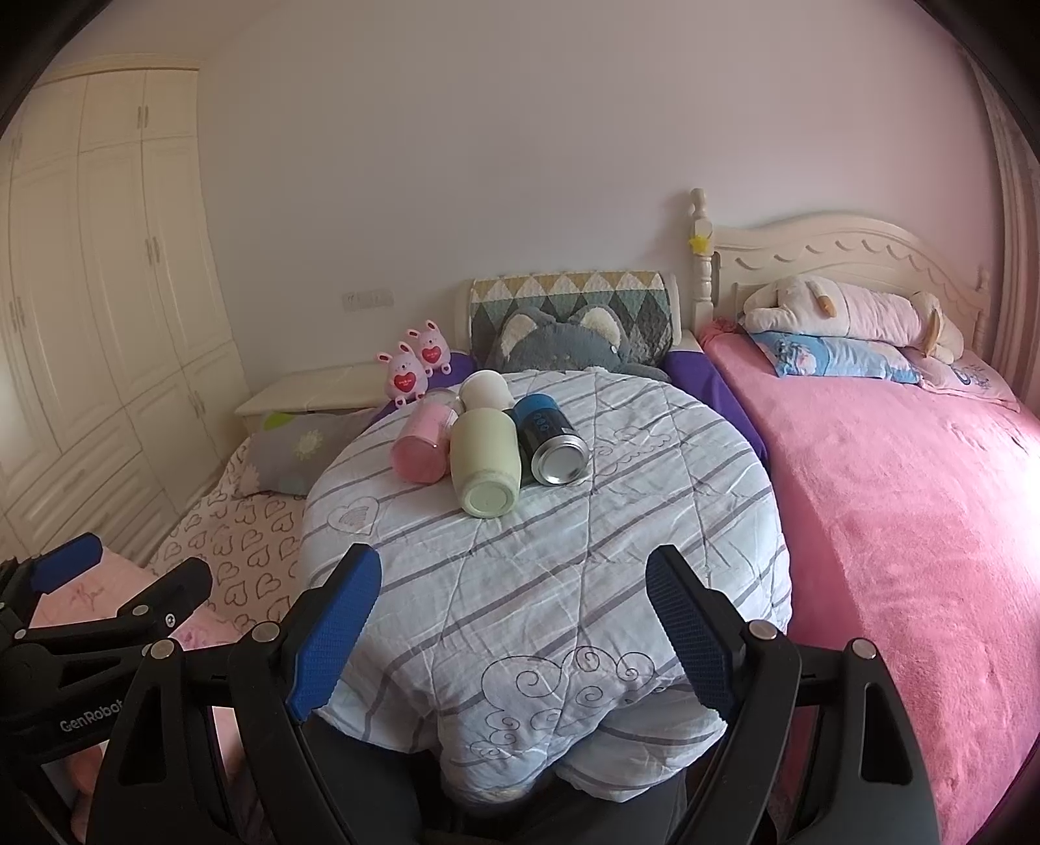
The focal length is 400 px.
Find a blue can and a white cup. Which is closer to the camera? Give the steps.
Blue can: pixel (554, 450), depth ~ 41.0 cm
White cup: pixel (485, 389), depth ~ 53.4 cm
Comparison: 41.0 < 53.4
Closer: blue can
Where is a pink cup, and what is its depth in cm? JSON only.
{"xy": [420, 447], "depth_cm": 43.7}
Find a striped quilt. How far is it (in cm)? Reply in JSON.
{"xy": [514, 649], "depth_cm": 26.9}
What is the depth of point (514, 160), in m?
1.161
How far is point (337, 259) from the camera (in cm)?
147.7
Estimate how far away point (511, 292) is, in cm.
127.6
